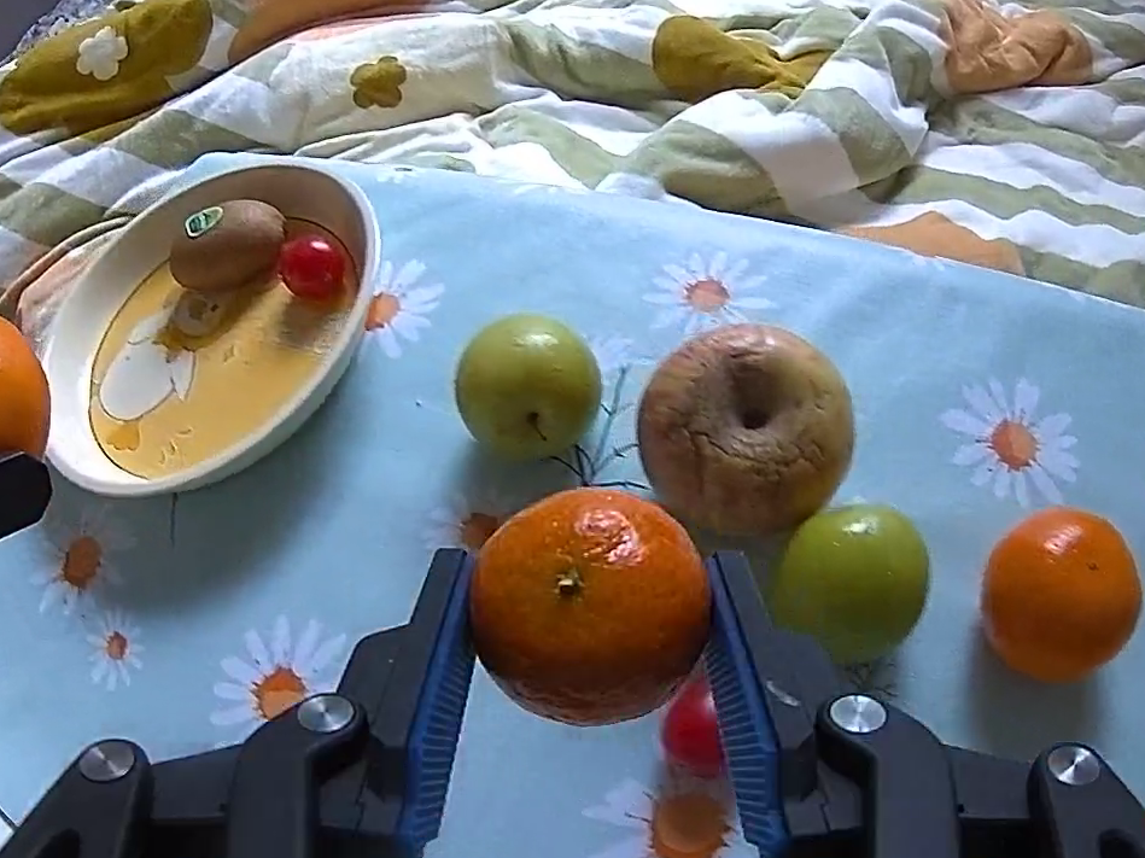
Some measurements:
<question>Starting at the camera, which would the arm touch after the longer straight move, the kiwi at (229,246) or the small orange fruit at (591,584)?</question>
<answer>the kiwi</answer>
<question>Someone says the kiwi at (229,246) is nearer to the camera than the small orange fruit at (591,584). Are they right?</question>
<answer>no</answer>
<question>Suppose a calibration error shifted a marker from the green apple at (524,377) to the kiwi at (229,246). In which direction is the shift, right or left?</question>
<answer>left</answer>
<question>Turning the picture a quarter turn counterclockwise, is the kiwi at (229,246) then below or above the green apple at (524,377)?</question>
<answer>below</answer>
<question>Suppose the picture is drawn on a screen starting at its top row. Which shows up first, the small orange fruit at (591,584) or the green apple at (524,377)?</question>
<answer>the green apple</answer>
